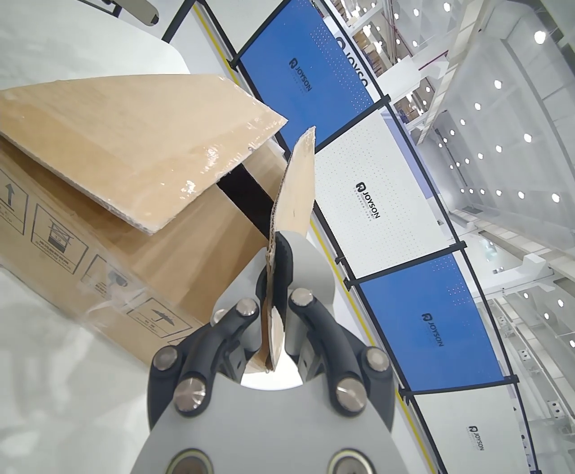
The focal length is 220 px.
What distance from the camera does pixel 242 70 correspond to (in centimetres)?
240.9

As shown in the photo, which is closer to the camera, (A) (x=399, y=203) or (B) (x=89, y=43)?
(B) (x=89, y=43)

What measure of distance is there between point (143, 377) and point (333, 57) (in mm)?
2722

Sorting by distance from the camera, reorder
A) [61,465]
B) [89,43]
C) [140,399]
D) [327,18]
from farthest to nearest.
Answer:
[327,18], [89,43], [140,399], [61,465]

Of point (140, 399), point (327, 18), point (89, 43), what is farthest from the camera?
point (327, 18)

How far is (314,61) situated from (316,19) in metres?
0.391

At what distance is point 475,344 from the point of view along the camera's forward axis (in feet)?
6.870

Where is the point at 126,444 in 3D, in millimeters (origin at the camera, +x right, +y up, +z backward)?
(-150, -201, -209)

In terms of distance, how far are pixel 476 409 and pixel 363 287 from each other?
68.43 inches

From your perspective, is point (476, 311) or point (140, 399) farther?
point (476, 311)

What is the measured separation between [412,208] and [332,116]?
1229mm

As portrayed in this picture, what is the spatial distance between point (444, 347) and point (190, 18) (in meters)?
4.468

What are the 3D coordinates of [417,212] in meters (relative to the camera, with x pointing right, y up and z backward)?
(1.368, 0.291, -2.065)

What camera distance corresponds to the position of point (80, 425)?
0.623 ft

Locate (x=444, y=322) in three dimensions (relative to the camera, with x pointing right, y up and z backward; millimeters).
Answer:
(1746, -831, -2191)

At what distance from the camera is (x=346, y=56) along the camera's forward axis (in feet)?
6.367

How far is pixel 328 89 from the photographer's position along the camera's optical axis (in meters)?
2.098

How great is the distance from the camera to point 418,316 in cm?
230.2

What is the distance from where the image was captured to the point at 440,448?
242.2 centimetres

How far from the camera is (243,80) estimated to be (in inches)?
96.60

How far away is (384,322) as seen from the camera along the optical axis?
97.97 inches

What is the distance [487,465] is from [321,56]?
485.4 centimetres

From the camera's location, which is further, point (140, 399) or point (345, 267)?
point (345, 267)
